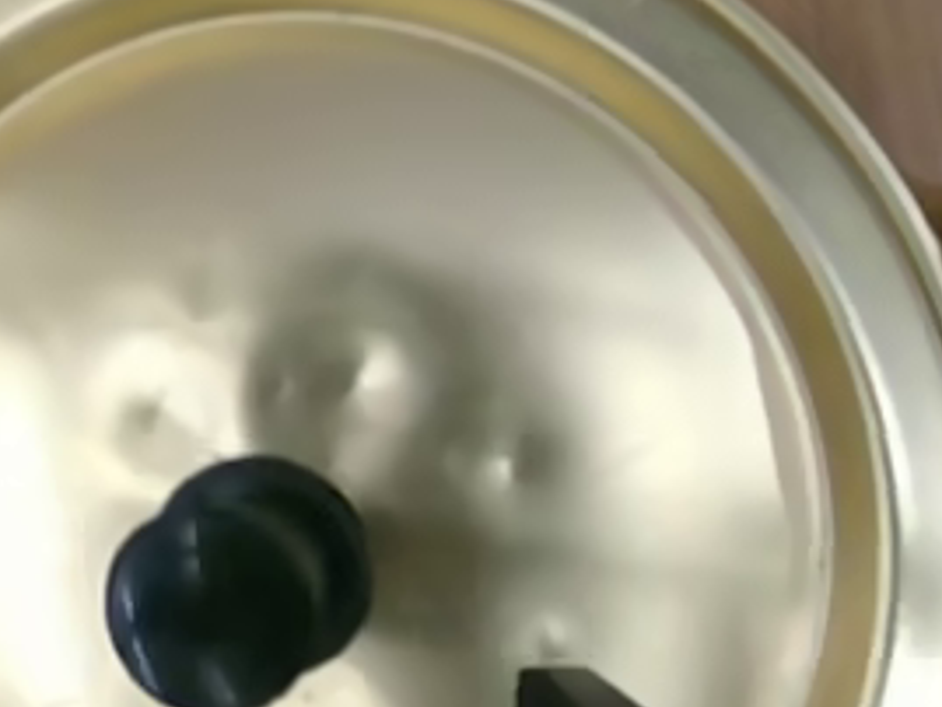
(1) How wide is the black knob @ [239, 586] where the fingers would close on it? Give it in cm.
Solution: Roughly 3.1 cm.
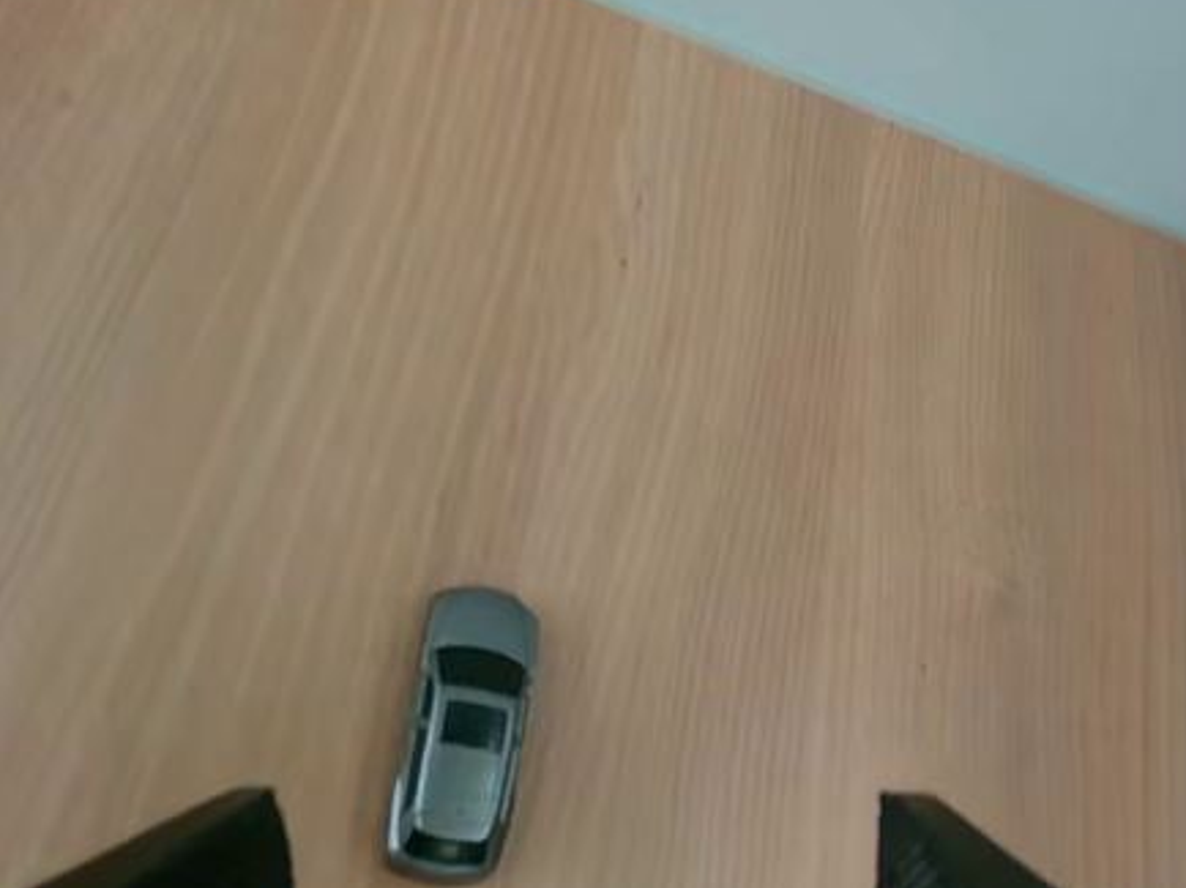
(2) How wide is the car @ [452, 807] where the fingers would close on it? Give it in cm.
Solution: Roughly 2.5 cm.
